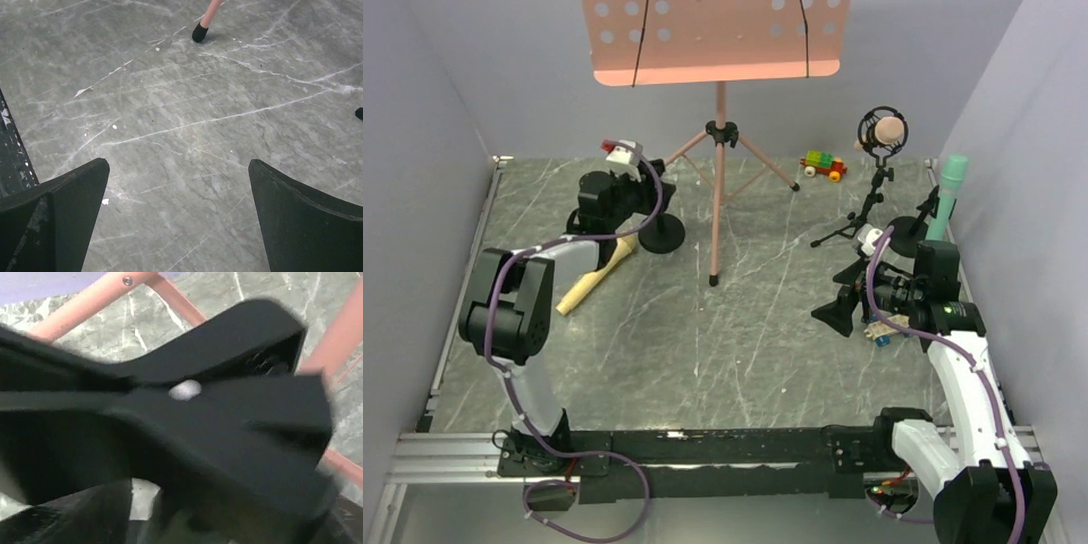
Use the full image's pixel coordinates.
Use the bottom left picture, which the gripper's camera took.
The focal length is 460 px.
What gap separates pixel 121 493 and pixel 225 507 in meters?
0.059

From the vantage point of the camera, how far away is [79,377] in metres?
0.096

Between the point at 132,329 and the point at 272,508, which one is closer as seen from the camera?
the point at 272,508

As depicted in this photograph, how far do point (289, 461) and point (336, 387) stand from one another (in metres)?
0.324

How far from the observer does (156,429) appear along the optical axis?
0.287 ft

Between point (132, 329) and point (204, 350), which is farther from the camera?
point (132, 329)

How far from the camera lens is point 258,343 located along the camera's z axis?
0.341ft

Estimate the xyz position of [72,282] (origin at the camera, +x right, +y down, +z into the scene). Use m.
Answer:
(-0.088, -0.103, 0.383)

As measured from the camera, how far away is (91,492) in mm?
110

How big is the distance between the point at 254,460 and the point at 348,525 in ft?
0.079

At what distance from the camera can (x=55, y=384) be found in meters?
0.096

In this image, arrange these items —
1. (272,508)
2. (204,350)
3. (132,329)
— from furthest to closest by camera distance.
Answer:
1. (132,329)
2. (204,350)
3. (272,508)

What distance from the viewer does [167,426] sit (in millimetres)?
88

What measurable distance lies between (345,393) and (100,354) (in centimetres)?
20.7

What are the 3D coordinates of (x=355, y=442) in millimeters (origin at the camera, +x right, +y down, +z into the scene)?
(141, 28, 358)

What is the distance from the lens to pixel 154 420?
0.088 metres

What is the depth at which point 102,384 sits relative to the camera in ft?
0.319
